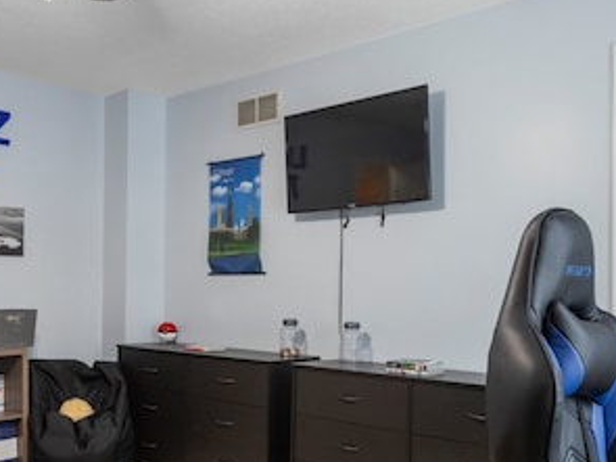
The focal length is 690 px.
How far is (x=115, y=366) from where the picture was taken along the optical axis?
4441mm

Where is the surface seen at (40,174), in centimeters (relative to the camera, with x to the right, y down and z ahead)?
(-175, -35, 470)

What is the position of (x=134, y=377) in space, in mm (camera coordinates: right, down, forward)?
(-1119, 955, 4430)

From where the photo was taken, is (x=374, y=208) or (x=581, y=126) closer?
(x=581, y=126)

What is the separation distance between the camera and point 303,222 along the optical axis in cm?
412

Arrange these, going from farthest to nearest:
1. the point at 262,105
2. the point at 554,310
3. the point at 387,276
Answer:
1. the point at 262,105
2. the point at 387,276
3. the point at 554,310

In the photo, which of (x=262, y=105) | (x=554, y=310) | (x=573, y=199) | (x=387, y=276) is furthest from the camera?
(x=262, y=105)

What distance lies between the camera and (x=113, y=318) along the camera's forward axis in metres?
4.79

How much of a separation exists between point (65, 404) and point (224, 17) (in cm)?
245

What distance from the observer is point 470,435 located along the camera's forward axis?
2814 millimetres

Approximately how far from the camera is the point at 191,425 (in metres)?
4.02

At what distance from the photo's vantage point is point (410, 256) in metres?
3.57

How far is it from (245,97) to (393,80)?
1146 mm

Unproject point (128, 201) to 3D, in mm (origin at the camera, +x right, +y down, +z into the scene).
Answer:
(-1208, -180, 4780)

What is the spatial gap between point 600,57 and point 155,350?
2.97 metres

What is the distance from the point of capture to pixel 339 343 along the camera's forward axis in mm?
3865

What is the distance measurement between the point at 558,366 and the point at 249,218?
3322 millimetres

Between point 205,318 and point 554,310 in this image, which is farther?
point 205,318

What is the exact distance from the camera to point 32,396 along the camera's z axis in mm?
4176

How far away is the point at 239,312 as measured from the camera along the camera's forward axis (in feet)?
14.5

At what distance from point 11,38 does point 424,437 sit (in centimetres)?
304

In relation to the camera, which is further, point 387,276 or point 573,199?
point 387,276

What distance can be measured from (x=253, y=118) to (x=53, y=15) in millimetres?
1270
